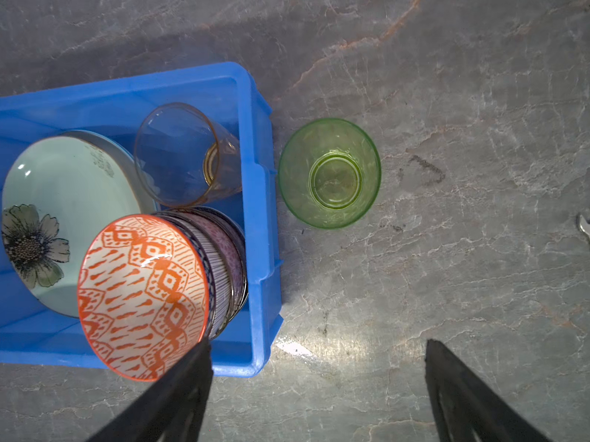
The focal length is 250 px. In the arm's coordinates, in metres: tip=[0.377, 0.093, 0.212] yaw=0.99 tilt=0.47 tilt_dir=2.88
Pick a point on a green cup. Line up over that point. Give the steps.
Green cup: at (330, 160)
Going straight down, the gripper lands at: (342, 256)
Error right in the picture ≈ -0.014 m
Error up in the picture ≈ 0.103 m
Picture right, in the arm's axes = (cos(yaw), sin(yaw)) = (cos(0.99), sin(0.99)) = (0.549, 0.836)
Picture up, in the arm's axes = (-sin(yaw), cos(yaw)) = (-0.836, 0.549)
Move = error right × picture right + error up × picture up = -0.014 × (0.549, 0.836) + 0.103 × (-0.836, 0.549) = (-0.094, 0.045) m
Target = tip + move = (0.377, 0.093) + (-0.094, 0.045) = (0.283, 0.138) m
Length of the move = √((-0.094)² + 0.045²) = 0.104 m
Lined up before the move (within 0.02 m)? 0.104 ≥ 0.02, so no
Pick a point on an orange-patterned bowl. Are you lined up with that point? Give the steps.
Orange-patterned bowl: at (142, 285)
Going straight down, the gripper lands at: (342, 256)
Error right in the picture ≈ -0.178 m
Error up in the picture ≈ -0.014 m
Picture right, in the arm's axes = (cos(yaw), sin(yaw)) = (cos(0.99), sin(0.99)) = (0.549, 0.836)
Picture up, in the arm's axes = (-sin(yaw), cos(yaw)) = (-0.836, 0.549)
Move = error right × picture right + error up × picture up = -0.178 × (0.549, 0.836) + (-0.014) × (-0.836, 0.549) = (-0.086, -0.156) m
Target = tip + move = (0.377, 0.093) + (-0.086, -0.156) = (0.291, -0.063) m
Length of the move = √((-0.086)² + (-0.156)²) = 0.178 m
Lined up (within 0.02 m)? 0.178 ≥ 0.02, so no
